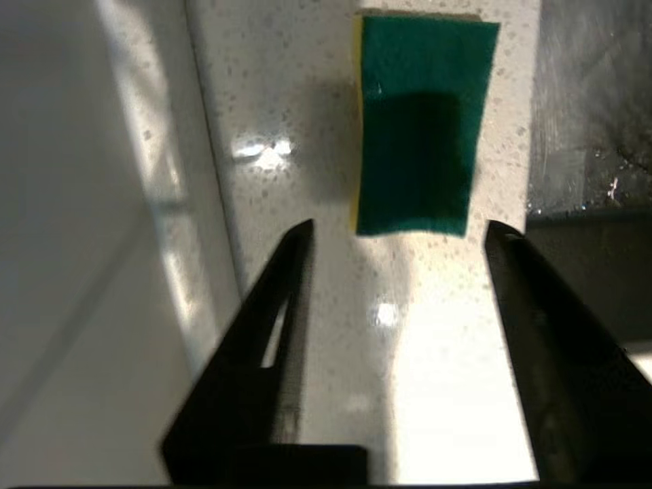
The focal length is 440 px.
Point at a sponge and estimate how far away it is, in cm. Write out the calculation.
Position in the image: (424, 56)
Endpoints: (361, 125), (479, 127)
Span in pixels = sqrt((479 - 361)^2 + (127 - 125)^2) = 118 px
Real span: about 5.0 cm
Distance = focal length * real span / span in pixels = 440 * 5.0 / 118 = 18.6 cm
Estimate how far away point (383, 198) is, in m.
0.20
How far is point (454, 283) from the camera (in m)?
0.25
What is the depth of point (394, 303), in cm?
25.0
